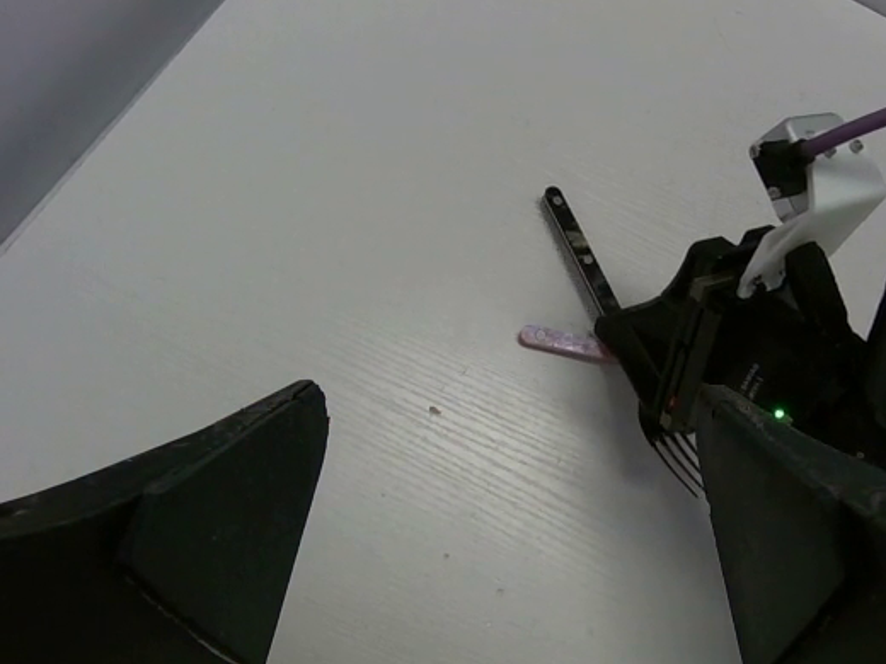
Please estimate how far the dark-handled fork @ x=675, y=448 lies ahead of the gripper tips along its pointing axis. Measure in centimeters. 10.5 centimeters
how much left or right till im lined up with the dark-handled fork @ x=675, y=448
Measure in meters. right by 0.086 meters
